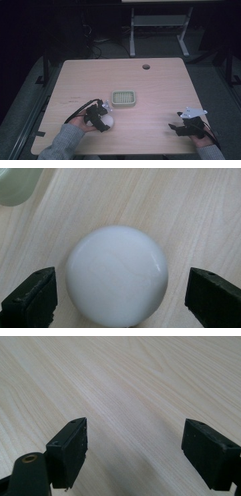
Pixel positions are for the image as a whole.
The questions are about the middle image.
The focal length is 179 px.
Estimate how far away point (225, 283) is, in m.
0.078
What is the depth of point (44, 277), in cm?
8.2
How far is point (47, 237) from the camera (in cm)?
14.4
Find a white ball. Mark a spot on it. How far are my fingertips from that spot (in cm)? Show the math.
Where the fingertips would meet: at (121, 278), depth ≈ 11.4 cm
White ball: at (117, 275), depth ≈ 10.8 cm
Forward = object depth − fingertip depth = 10.8 − 11.4 = -0.6 cm
Right of the fingertips ≈ -0.3 cm
Down from the fingertips ≈ -0.2 cm
Distance = √(forward² + right² + down²) = √((-0.6)² + (-0.3)² + (-0.2)²) = 0.7 cm
